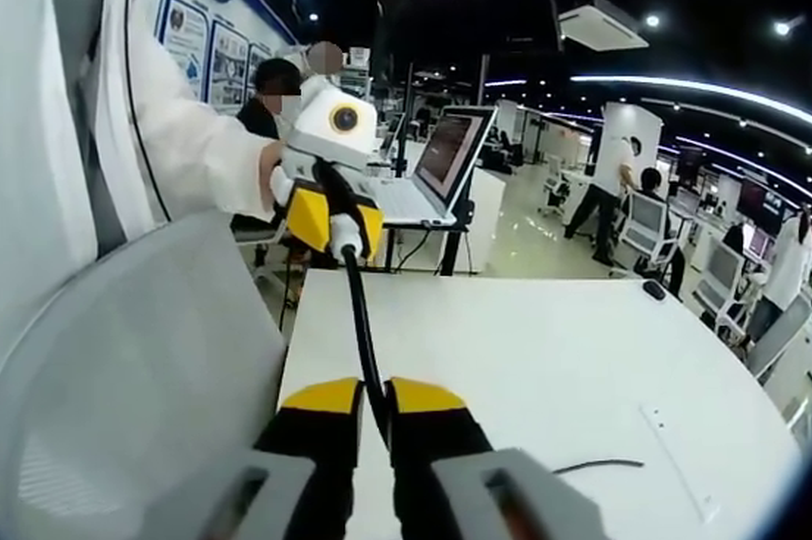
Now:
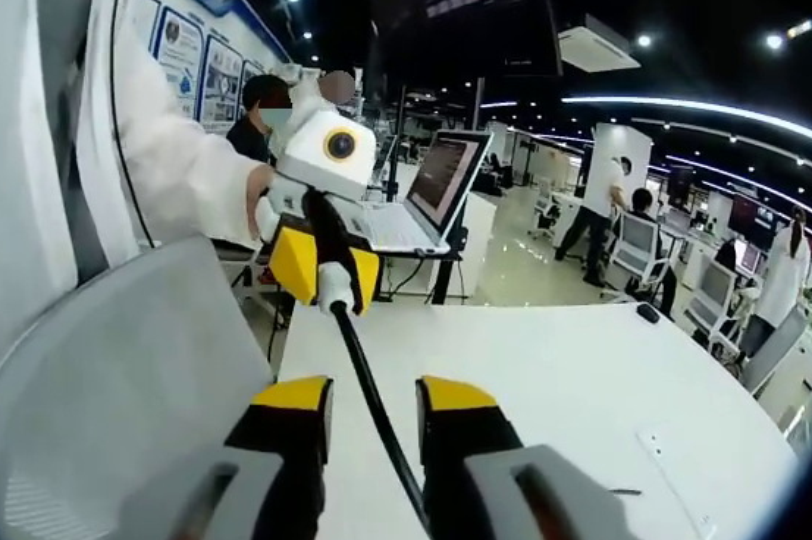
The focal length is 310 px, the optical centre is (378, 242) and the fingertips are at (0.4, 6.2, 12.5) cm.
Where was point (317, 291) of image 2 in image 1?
[330, 238]
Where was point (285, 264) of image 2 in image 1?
[300, 219]
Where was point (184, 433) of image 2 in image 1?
[199, 404]
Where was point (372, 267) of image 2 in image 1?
[378, 223]
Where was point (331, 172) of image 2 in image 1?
[337, 144]
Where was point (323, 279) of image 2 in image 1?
[335, 228]
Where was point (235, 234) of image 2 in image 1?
[248, 206]
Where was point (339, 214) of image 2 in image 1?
[347, 180]
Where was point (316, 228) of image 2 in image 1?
[326, 188]
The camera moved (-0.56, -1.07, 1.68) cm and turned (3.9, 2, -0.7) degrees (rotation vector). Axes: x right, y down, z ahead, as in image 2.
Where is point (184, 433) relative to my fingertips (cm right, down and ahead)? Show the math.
In image 1: (199, 404)
Lens distortion: too large to triangulate
Depth by eye ~ 21.7 cm
Right of the camera ~ -19.2 cm
Down from the camera ~ 18.9 cm
From the fingertips = (right, down, depth) - fingertips = (-19.2, 18.9, 21.7) - (0.4, 6.2, 12.5) = (-19.6, 12.7, 9.2) cm
Between the fingers? no
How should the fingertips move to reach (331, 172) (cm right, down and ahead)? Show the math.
In image 1: (337, 144)
Lens distortion: small
Corrected for the turn = (337, 144) rotated by (-3.9, -2, 0.7) degrees = (328, 166)
Shift in y = 166 - 172 = -6 px, too small to triangulate
Depth by eye ~ 24.8 cm
Right of the camera ~ -3.9 cm
Down from the camera ~ -5.8 cm
From the fingertips = (right, down, depth) - fingertips = (-3.9, -5.8, 24.8) - (0.4, 6.2, 12.5) = (-4.3, -12.0, 12.3) cm
Between the fingers? no
